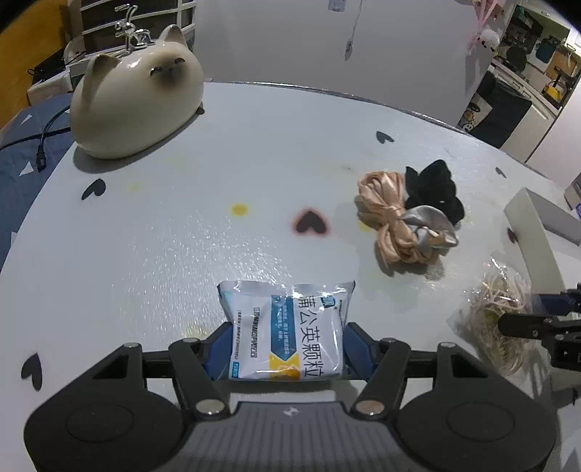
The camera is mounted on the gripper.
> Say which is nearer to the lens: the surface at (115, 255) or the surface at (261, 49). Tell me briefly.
It looks like the surface at (115, 255) is nearer.
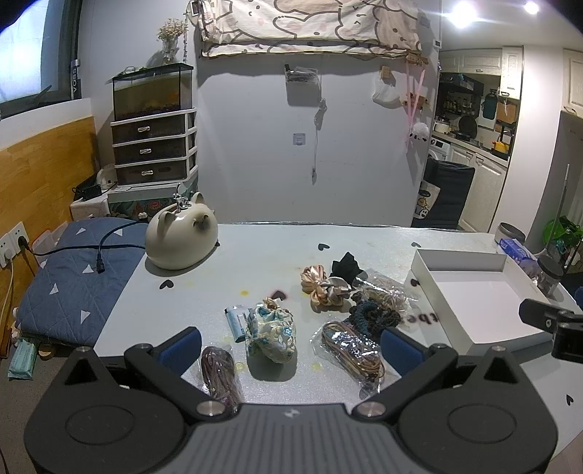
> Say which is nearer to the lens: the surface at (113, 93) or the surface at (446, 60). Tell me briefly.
It looks like the surface at (113, 93) is nearer.
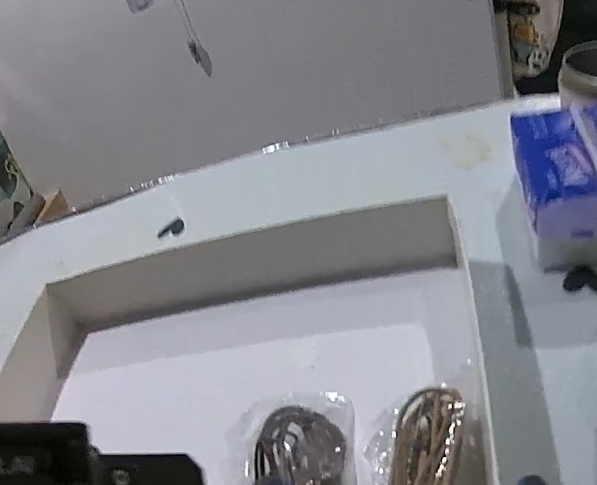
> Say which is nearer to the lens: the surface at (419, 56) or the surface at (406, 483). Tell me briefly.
It looks like the surface at (406, 483) is nearer.
